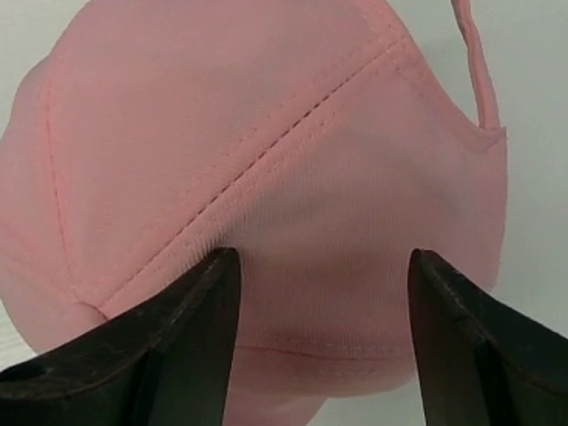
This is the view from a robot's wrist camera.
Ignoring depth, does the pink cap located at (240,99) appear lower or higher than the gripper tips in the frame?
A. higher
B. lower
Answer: A.
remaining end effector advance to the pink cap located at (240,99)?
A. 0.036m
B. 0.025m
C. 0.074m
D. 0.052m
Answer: B.
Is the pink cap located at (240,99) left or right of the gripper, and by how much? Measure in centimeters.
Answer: left by 1.7cm
